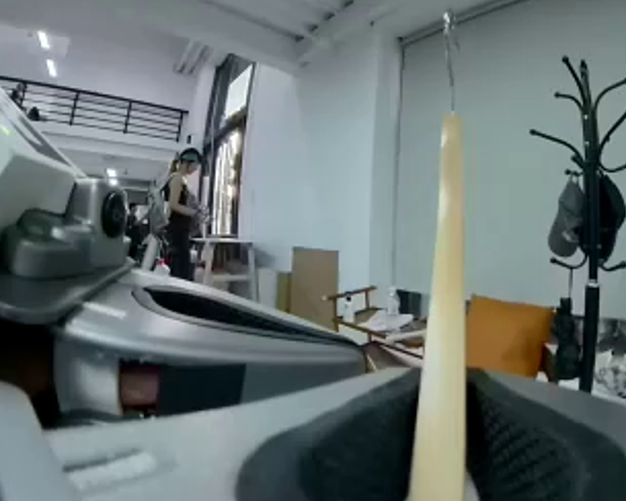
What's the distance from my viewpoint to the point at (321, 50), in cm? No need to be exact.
247 cm.
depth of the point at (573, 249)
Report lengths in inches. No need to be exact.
32 in.
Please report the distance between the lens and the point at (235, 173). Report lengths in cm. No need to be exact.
498 cm.
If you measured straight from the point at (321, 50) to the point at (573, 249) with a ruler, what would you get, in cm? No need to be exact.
257 cm.
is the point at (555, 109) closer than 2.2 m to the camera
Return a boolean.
True
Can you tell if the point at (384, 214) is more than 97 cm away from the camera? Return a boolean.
True
